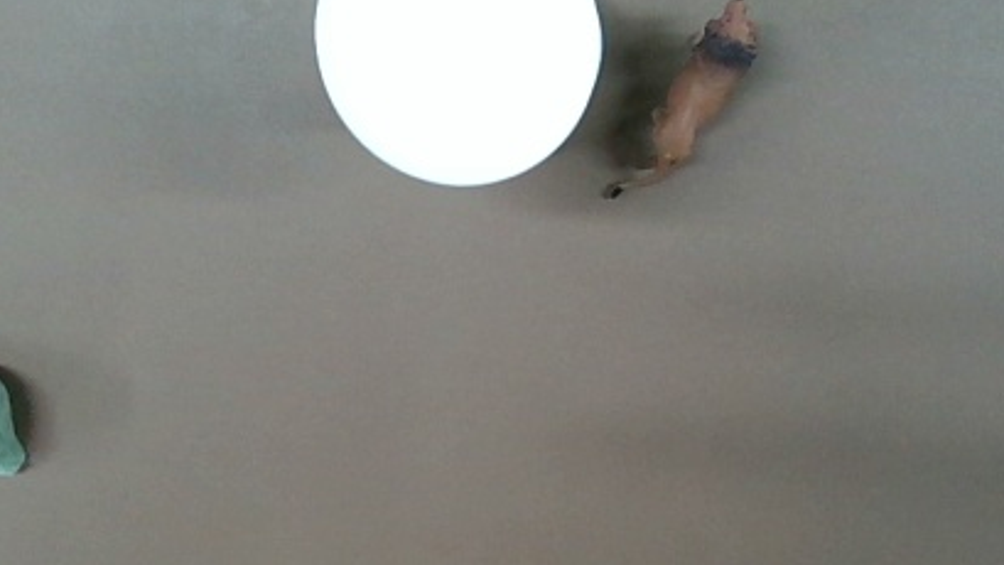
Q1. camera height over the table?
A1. 62.6cm.

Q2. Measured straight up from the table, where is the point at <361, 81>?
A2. 23.4cm.

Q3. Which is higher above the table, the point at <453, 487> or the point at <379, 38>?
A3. The point at <379, 38>.

